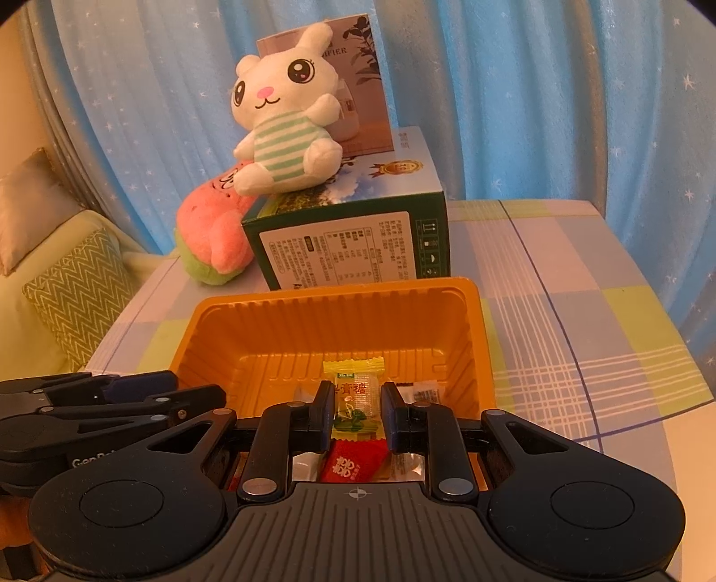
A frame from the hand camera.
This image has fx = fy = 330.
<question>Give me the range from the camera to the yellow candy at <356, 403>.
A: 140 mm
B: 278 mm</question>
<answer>A</answer>
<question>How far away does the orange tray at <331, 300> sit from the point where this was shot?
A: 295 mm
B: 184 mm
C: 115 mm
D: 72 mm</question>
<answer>A</answer>
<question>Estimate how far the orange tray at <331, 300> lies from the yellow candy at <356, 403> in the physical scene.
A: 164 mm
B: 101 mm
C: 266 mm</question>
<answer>A</answer>
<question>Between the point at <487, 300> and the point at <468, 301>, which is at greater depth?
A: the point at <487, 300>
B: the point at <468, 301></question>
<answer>A</answer>
